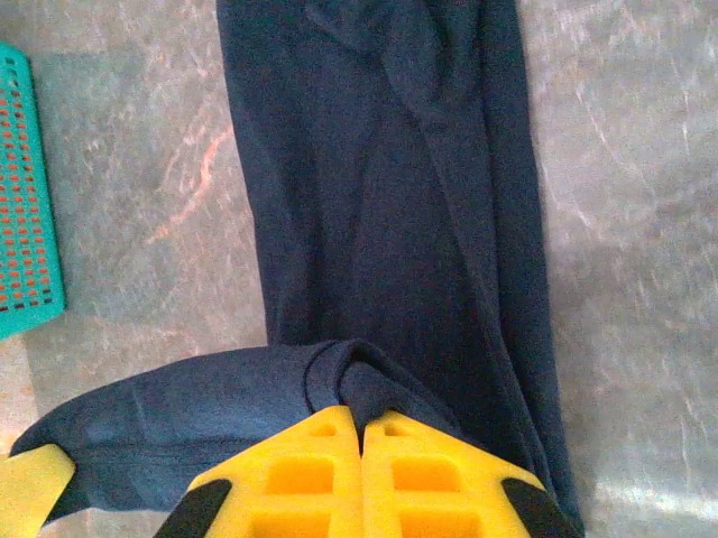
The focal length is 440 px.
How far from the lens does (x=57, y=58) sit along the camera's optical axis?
0.417 meters

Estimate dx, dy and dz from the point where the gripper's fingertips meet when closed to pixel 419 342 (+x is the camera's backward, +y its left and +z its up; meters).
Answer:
(-0.122, -0.027, -0.003)

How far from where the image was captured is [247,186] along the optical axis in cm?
25.9

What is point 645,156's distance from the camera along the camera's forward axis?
0.160 metres

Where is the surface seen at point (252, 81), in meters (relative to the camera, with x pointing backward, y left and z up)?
(-0.244, 0.062, 0.103)

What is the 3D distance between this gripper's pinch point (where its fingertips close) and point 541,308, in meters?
0.118

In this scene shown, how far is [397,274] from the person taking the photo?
0.714 ft

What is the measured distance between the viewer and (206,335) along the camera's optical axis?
333 millimetres

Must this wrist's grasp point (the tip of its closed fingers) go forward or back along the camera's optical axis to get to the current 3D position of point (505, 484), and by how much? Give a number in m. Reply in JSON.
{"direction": "back", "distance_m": 0.032}

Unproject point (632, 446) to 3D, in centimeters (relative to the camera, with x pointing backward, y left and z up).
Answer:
(-17.5, -10.8, -7.3)

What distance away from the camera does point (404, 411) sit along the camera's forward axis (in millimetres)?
90

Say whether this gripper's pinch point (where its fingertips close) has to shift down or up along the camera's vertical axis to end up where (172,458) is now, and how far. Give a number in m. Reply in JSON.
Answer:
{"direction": "down", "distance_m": 0.034}

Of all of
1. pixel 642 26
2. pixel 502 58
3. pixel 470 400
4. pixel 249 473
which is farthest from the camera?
pixel 470 400

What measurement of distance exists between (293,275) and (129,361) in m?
0.261

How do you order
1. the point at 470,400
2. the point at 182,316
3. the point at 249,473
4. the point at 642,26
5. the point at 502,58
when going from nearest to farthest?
1. the point at 249,473
2. the point at 642,26
3. the point at 502,58
4. the point at 470,400
5. the point at 182,316

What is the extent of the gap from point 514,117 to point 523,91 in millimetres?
10

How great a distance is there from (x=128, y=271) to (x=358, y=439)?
37.8 cm

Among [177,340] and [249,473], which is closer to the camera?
[249,473]

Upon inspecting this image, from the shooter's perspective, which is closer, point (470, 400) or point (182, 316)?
point (470, 400)

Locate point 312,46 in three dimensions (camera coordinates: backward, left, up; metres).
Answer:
(-0.228, 0.027, 0.114)

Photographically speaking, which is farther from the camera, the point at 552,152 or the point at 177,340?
the point at 177,340

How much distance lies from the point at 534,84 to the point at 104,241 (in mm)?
394

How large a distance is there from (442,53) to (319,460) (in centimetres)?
17.3

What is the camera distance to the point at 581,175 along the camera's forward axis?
0.173m

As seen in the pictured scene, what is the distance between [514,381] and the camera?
7.37 inches

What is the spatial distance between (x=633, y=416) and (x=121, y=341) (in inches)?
16.45

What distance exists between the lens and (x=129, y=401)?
160mm
